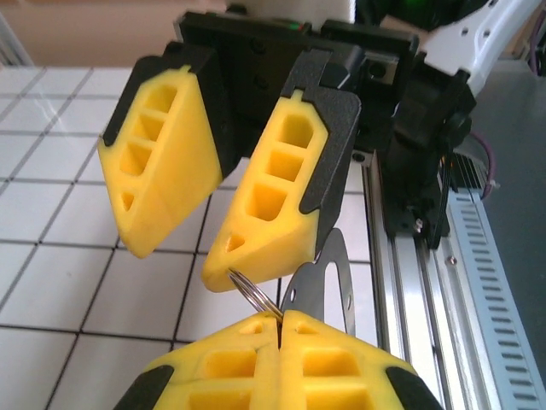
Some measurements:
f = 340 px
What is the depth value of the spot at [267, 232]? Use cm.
9.7 cm, roughly.
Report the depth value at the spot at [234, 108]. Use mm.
Somewhere near 149 mm.
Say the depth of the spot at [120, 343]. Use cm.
That's 33.2 cm.
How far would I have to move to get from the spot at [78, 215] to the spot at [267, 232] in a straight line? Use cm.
That's roughly 42.0 cm.
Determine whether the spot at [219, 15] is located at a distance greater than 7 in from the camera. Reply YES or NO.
NO
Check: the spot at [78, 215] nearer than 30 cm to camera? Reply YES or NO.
NO
